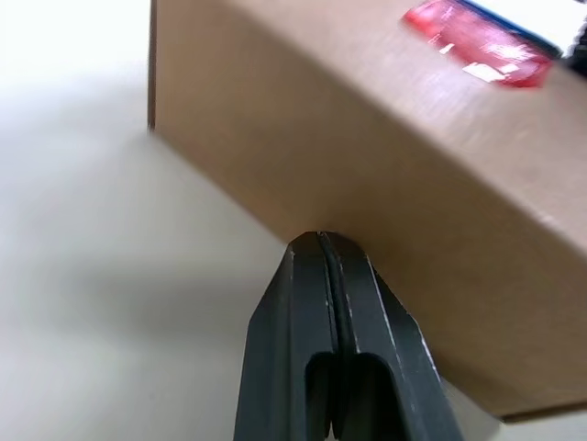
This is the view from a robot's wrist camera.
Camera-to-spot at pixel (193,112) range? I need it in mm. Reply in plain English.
About 101 millimetres.
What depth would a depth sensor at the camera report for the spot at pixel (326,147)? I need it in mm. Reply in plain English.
It's about 77 millimetres away.
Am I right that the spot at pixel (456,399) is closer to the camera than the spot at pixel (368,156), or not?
no
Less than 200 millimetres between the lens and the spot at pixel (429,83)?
yes
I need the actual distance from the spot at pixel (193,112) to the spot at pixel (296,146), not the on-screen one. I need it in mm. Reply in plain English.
Estimated: 37 millimetres.
